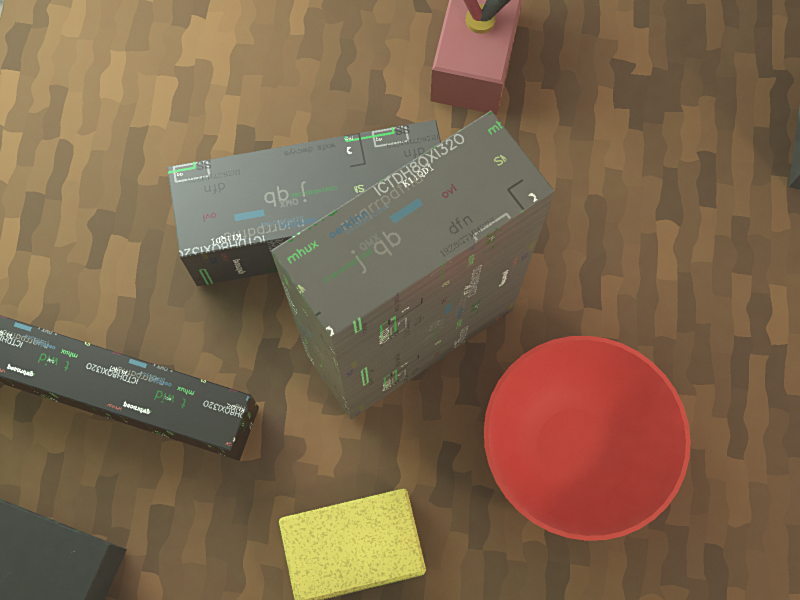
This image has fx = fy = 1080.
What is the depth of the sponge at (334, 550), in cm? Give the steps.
True span ≈ 8.7 cm
Edges: (287, 562), (416, 531)
Apparent span = √((416 - 287)² + (562 - 531)²) = 133 px
Distance = focal length × true span / apparent span = 1080 × 8.7 / 133 = 70.6 cm
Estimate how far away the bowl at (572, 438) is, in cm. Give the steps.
True span ≈ 13.6 cm
Edges: (484, 438), (689, 438)
Apparent span = 689 - 484 = 205 px
Distance = focal length × true span / apparent span = 1080 × 13.6 / 205 = 71.6 cm
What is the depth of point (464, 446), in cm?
76.5
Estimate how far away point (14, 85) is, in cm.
84.8
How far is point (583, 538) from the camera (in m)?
0.697
